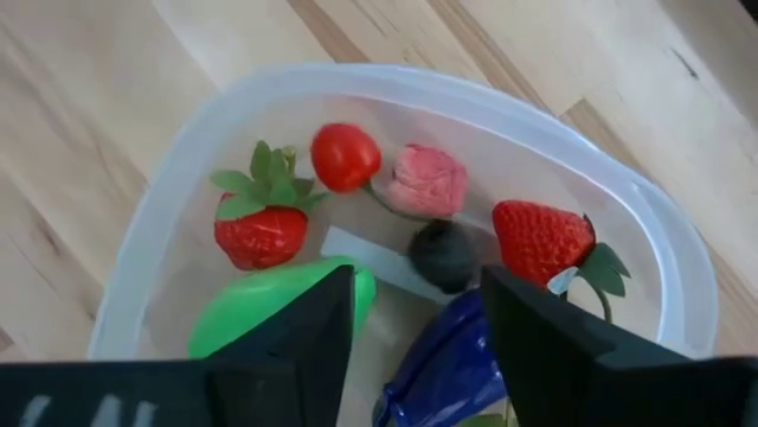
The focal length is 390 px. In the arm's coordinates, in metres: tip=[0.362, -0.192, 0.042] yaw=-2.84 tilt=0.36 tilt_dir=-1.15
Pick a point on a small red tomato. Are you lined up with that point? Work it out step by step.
Small red tomato: pixel (345, 154)
Spot straight below the gripper: (417, 265)
Error right in the image ≈ -0.026 m
Error up in the image ≈ 0.038 m
Image right, in the arm's axes = (cos(yaw), sin(yaw)) = (cos(-2.84), sin(-2.84)) = (-0.955, -0.297)
Image up, in the arm's axes = (-sin(yaw), cos(yaw)) = (0.297, -0.955)
Move = error right × image right + error up × image up = -0.026 × (-0.955, -0.297) + 0.038 × (0.297, -0.955) = (0.036, -0.029) m
Target = tip + move = (0.362, -0.192) + (0.036, -0.029) = (0.398, -0.221) m
Length of the move = √(0.036² + (-0.029)²) = 0.046 m
Lined up (within 0.02 m)? 0.046 ≥ 0.02, so no
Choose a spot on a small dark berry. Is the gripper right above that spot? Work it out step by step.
Small dark berry: pixel (442, 256)
Spot straight below the gripper: (417, 265)
Error right in the image ≈ 0.008 m
Error up in the image ≈ 0.004 m
Image right, in the arm's axes = (cos(yaw), sin(yaw)) = (cos(-2.84), sin(-2.84)) = (-0.955, -0.297)
Image up, in the arm's axes = (-sin(yaw), cos(yaw)) = (0.297, -0.955)
Move = error right × image right + error up × image up = 0.008 × (-0.955, -0.297) + 0.004 × (0.297, -0.955) = (-0.006, -0.006) m
Target = tip + move = (0.362, -0.192) + (-0.006, -0.006) = (0.356, -0.198) m
Length of the move = √((-0.006)² + (-0.006)²) = 0.008 m
Lined up (within 0.02 m)? 0.008 < 0.02, so yes
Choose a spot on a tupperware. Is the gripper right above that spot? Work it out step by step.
Tupperware: pixel (641, 225)
Spot straight below the gripper: (417, 265)
Error right in the image ≈ 0.086 m
Error up in the image ≈ 0.015 m
Image right, in the arm's axes = (cos(yaw), sin(yaw)) = (cos(-2.84), sin(-2.84)) = (-0.955, -0.297)
Image up, in the arm's axes = (-sin(yaw), cos(yaw)) = (0.297, -0.955)
Move = error right × image right + error up × image up = 0.086 × (-0.955, -0.297) + 0.015 × (0.297, -0.955) = (-0.078, -0.040) m
Target = tip + move = (0.362, -0.192) + (-0.078, -0.040) = (0.284, -0.232) m
Length of the move = √((-0.078)² + (-0.040)²) = 0.088 m
Lined up (within 0.02 m)? 0.088 ≥ 0.02, so no
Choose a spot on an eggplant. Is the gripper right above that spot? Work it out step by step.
Eggplant: pixel (441, 355)
Spot straight below the gripper: (417, 265)
Error right in the image ≈ 0.007 m
Error up in the image ≈ -0.027 m
Image right, in the arm's axes = (cos(yaw), sin(yaw)) = (cos(-2.84), sin(-2.84)) = (-0.955, -0.297)
Image up, in the arm's axes = (-sin(yaw), cos(yaw)) = (0.297, -0.955)
Move = error right × image right + error up × image up = 0.007 × (-0.955, -0.297) + (-0.027) × (0.297, -0.955) = (-0.015, 0.024) m
Target = tip + move = (0.362, -0.192) + (-0.015, 0.024) = (0.347, -0.168) m
Length of the move = √((-0.015)² + 0.024²) = 0.028 m
Lined up (within 0.02 m)? 0.028 ≥ 0.02, so no
